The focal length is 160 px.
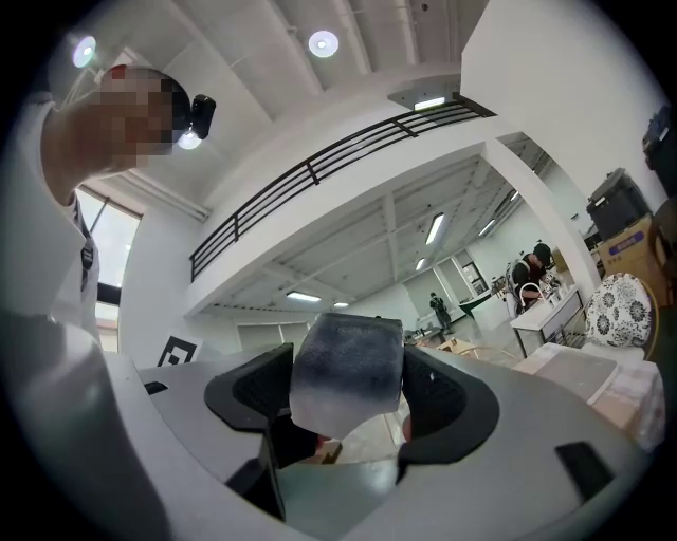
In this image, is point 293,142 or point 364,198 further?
point 293,142

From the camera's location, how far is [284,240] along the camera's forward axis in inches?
63.75

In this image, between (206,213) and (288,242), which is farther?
(206,213)

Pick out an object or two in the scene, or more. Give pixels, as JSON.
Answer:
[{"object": "small grey block", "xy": [348, 370]}]

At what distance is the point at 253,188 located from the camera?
2543 mm

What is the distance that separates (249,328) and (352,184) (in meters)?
3.78

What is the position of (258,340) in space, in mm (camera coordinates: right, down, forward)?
(-2132, 1778, 3495)

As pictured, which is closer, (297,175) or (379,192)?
(379,192)

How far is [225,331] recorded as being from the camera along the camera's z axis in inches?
106.46

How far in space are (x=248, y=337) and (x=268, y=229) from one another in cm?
288.9

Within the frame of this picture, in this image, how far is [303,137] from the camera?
8.005 ft

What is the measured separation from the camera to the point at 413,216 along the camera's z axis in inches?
104.38

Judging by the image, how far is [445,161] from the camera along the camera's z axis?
137.6 cm

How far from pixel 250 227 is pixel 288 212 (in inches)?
33.75

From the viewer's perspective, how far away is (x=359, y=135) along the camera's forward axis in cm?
193.9

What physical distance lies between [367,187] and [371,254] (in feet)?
6.71

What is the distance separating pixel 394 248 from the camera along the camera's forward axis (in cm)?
327.0

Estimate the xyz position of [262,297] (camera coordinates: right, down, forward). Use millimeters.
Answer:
(-1792, 620, 3256)
